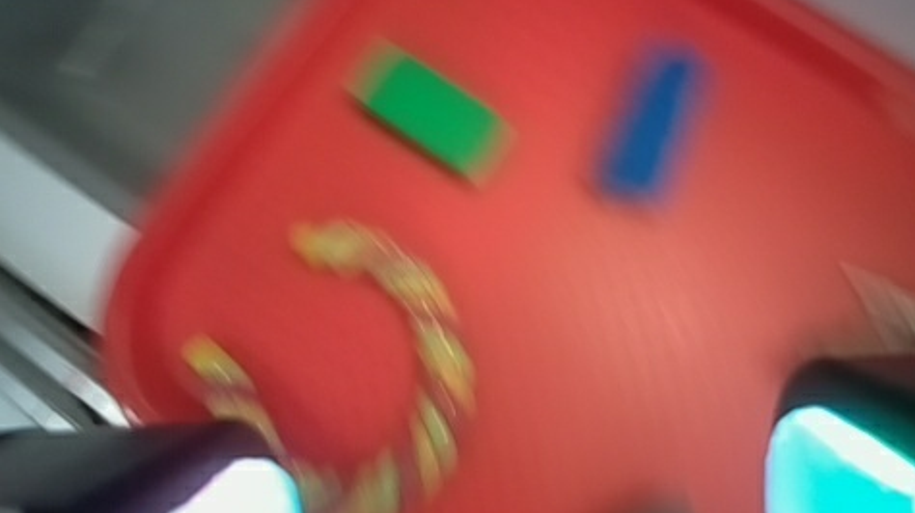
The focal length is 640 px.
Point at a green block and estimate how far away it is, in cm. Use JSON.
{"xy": [429, 110], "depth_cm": 26.4}
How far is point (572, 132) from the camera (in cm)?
27.5
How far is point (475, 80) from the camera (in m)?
0.28
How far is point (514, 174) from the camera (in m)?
0.27
